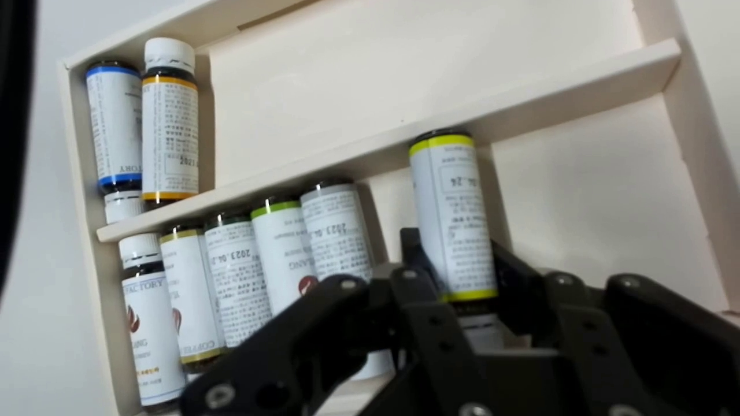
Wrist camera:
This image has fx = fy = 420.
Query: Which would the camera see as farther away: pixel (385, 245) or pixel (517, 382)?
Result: Of pixel (385, 245) and pixel (517, 382), the more remote from the camera is pixel (385, 245).
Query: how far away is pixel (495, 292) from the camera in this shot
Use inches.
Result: The distance between the camera and pixel (495, 292) comes out to 5.5 inches.
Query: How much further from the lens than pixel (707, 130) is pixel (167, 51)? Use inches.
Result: Subtracting the depth of pixel (707, 130) from that of pixel (167, 51) gives 2.2 inches.
